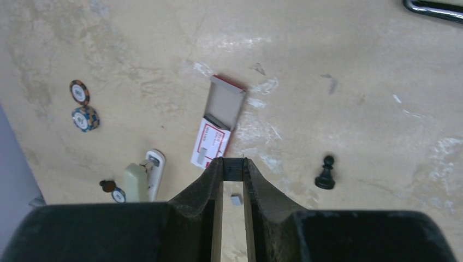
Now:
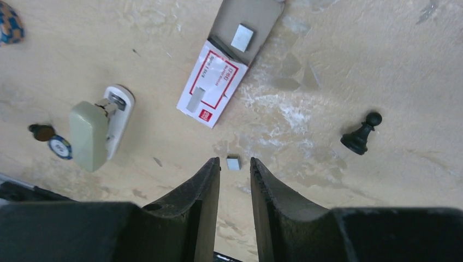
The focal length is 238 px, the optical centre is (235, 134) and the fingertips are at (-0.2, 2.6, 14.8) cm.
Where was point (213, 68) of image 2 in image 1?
[209, 134]
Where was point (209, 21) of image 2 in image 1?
[204, 105]
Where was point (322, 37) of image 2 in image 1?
[274, 108]
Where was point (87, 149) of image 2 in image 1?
[134, 196]
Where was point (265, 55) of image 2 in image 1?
[241, 123]
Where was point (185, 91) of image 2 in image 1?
[194, 150]
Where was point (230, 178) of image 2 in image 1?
[237, 212]
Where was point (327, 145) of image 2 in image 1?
[299, 181]
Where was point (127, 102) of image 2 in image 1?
[160, 161]
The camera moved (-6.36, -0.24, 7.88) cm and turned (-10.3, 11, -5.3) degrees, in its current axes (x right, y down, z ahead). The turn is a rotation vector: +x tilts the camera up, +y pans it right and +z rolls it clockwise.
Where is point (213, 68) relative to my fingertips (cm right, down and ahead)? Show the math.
Match in image 1: (209, 134)
Lens distortion: small
With the camera's turn undone = (209, 134) rotated by (10.3, -11, 5.3) degrees = (162, 85)
Parallax in x = 162 - 213 = -51 px
Pixels from centre = 162 - 235 = -73 px
Depth = (focal length * move right - pixels from centre * move ahead) / parallax = (238 * (-6.36) - (-73) * 7.88) / (-51) = (-1513.68 - (-575.24)) / (-51) = -938.44 / (-51) = 18.4 cm
Right of the camera = (x - centre x) * depth / focal length = (213 - 235) * 18.4 / 238 = -1.7 cm
Down from the camera = (y - centre y) * depth / focal length = (68 - 134) * 18.4 / 238 = -5.1 cm
Offset = (right, down, depth) - fingertips = (-1.7, -5.1, 18.4) - (-0.2, 2.6, 14.8) = (-1.5, -7.7, 3.6) cm
Between the fingers? no
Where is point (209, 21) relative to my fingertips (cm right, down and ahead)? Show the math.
Match in image 1: (204, 105)
Lens distortion: small
With the camera's turn undone = (204, 105) rotated by (10.3, -11, 5.3) degrees = (159, 52)
Parallax in x = 159 - 209 = -50 px
Pixels from centre = 159 - 235 = -76 px
Depth = (focal length * move right - pixels from centre * move ahead) / parallax = (238 * (-6.36) - (-76) * 7.88) / (-50) = (-1513.68 - (-598.88)) / (-50) = -914.8 / (-50) = 18.3 cm
Right of the camera = (x - centre x) * depth / focal length = (209 - 235) * 18.3 / 238 = -2.0 cm
Down from the camera = (y - centre y) * depth / focal length = (21 - 134) * 18.3 / 238 = -8.7 cm
Offset = (right, down, depth) - fingertips = (-2.0, -8.7, 18.3) - (-0.2, 2.6, 14.8) = (-1.8, -11.3, 3.5) cm
Between the fingers? no
